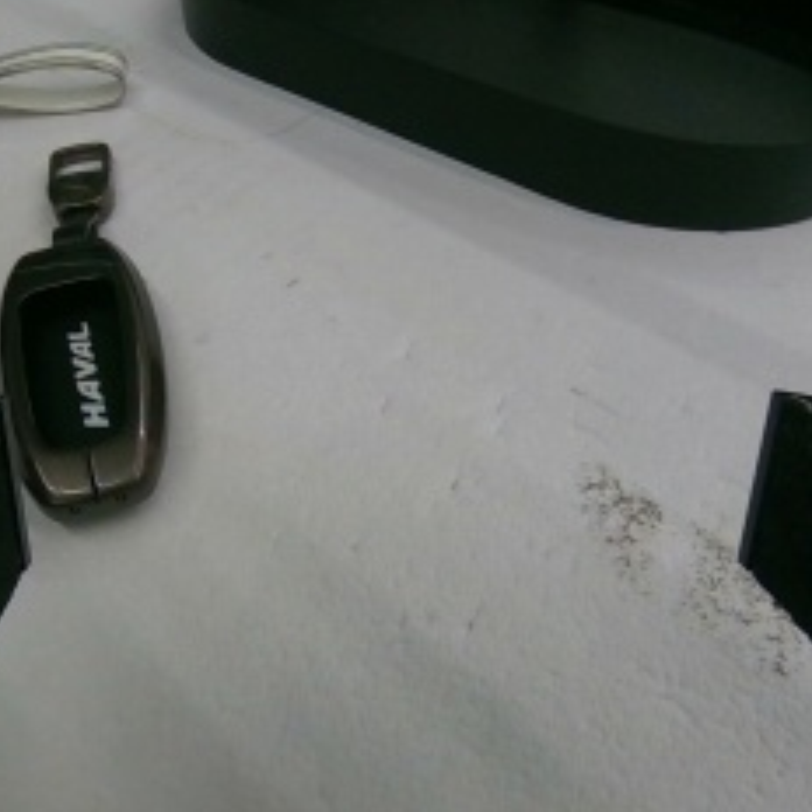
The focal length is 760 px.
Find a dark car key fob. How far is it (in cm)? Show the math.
Location: (82, 341)
Edges: (1, 346), (152, 313)
Span in the image = sqrt((152 - 1)**2 + (346 - 313)**2) = 155 px
Real span ~ 3.8 cm
Distance = focal length * real span / span in the image = 760 * 3.8 / 155 = 18.6 cm
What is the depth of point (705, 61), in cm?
29.1
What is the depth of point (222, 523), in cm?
17.1
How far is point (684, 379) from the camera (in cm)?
19.1
